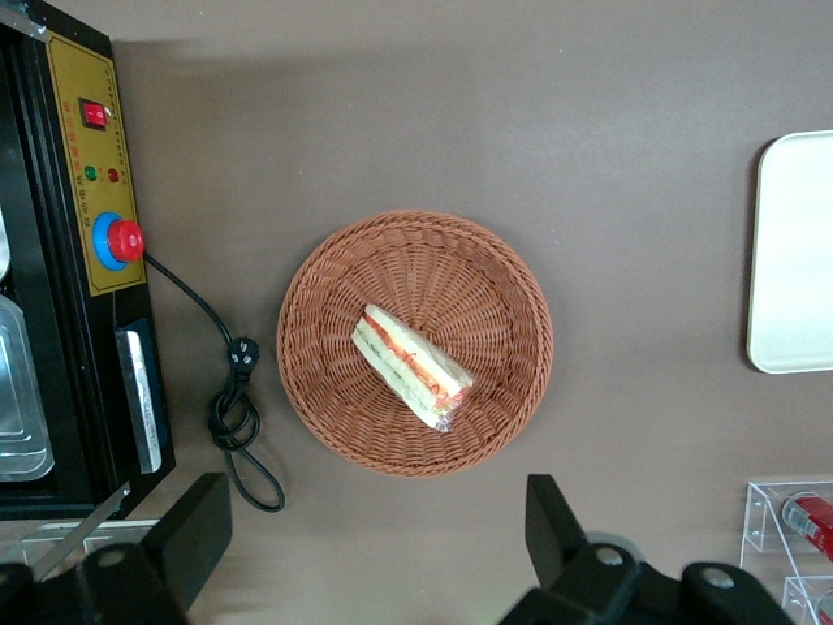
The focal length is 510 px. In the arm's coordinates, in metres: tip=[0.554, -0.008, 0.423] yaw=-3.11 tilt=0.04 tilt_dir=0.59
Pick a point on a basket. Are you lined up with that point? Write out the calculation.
Basket: pixel (339, 389)
Where the gripper would land: (417, 299)
Gap right in the image ≈ -0.092 m
Gap up in the image ≈ -0.107 m
Image right, in the arm's axes = (cos(yaw), sin(yaw)) = (cos(-3.11), sin(-3.11)) = (-1.000, -0.032)
Image up, in the arm's axes = (-sin(yaw), cos(yaw)) = (0.032, -1.000)
Move = gap right * image right + gap up * image up = -0.092 * (-1.000, -0.032) + (-0.107) * (0.032, -1.000) = (0.089, 0.110) m
New position = tip + move = (0.554, -0.008) + (0.089, 0.110) = (0.643, 0.102) m
Distance to move = sqrt(0.089^2 + 0.110^2) = 0.141 m
Lined up (within 0.02 m)? 0.141 >= 0.02, so no
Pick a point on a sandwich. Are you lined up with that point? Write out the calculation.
Sandwich: pixel (415, 367)
Where the gripper would land: (417, 299)
Gap right in the image ≈ 0.000 m
Gap up in the image ≈ -0.056 m
Image right, in the arm's axes = (cos(yaw), sin(yaw)) = (cos(-3.11), sin(-3.11)) = (-1.000, -0.032)
Image up, in the arm's axes = (-sin(yaw), cos(yaw)) = (0.032, -1.000)
Move = gap right * image right + gap up * image up = 0.000 * (-1.000, -0.032) + (-0.056) * (0.032, -1.000) = (-0.002, 0.056) m
New position = tip + move = (0.554, -0.008) + (-0.002, 0.056) = (0.552, 0.048) m
Distance to move = sqrt((-0.002)^2 + 0.056^2) = 0.056 m
Lined up (within 0.02 m)? 0.056 >= 0.02, so no
